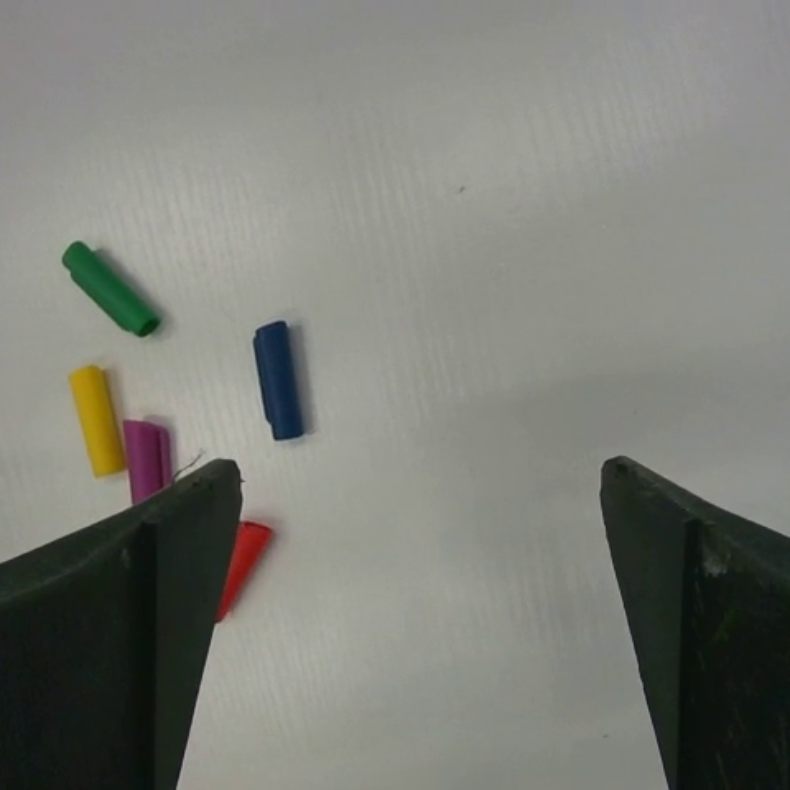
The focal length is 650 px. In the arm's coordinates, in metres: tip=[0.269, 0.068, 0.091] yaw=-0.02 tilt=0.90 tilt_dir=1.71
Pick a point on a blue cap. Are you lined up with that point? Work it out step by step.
Blue cap: pixel (275, 369)
Spot straight below the gripper: (465, 446)
Error right in the picture ≈ -0.067 m
Error up in the picture ≈ 0.027 m
Picture right, in the arm's axes = (cos(yaw), sin(yaw)) = (cos(-0.02), sin(-0.02)) = (1.000, -0.020)
Picture up, in the arm's axes = (-sin(yaw), cos(yaw)) = (0.020, 1.000)
Move = error right × picture right + error up × picture up = -0.067 × (1.000, -0.020) + 0.027 × (0.020, 1.000) = (-0.066, 0.028) m
Target = tip + move = (0.269, 0.068) + (-0.066, 0.028) = (0.203, 0.096) m
Distance to move = √((-0.066)² + 0.028²) = 0.072 m
Lined up (within 0.02 m)? 0.072 ≥ 0.02, so no
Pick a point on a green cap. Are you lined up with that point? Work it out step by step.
Green cap: pixel (89, 272)
Spot straight below the gripper: (465, 446)
Error right in the picture ≈ -0.138 m
Error up in the picture ≈ 0.063 m
Picture right, in the arm's axes = (cos(yaw), sin(yaw)) = (cos(-0.02), sin(-0.02)) = (1.000, -0.020)
Picture up, in the arm's axes = (-sin(yaw), cos(yaw)) = (0.020, 1.000)
Move = error right × picture right + error up × picture up = -0.138 × (1.000, -0.020) + 0.063 × (0.020, 1.000) = (-0.137, 0.066) m
Target = tip + move = (0.269, 0.068) + (-0.137, 0.066) = (0.132, 0.134) m
Distance to move = √((-0.137)² + 0.066²) = 0.152 m
Lined up (within 0.02 m)? 0.152 ≥ 0.02, so no
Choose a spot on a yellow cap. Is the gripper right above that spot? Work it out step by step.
Yellow cap: pixel (89, 385)
Spot straight below the gripper: (465, 446)
Error right in the picture ≈ -0.141 m
Error up in the picture ≈ 0.021 m
Picture right, in the arm's axes = (cos(yaw), sin(yaw)) = (cos(-0.02), sin(-0.02)) = (1.000, -0.020)
Picture up, in the arm's axes = (-sin(yaw), cos(yaw)) = (0.020, 1.000)
Move = error right × picture right + error up × picture up = -0.141 × (1.000, -0.020) + 0.021 × (0.020, 1.000) = (-0.141, 0.024) m
Target = tip + move = (0.269, 0.068) + (-0.141, 0.024) = (0.128, 0.092) m
Distance to move = √((-0.141)² + 0.024²) = 0.143 m
Lined up (within 0.02 m)? 0.143 ≥ 0.02, so no
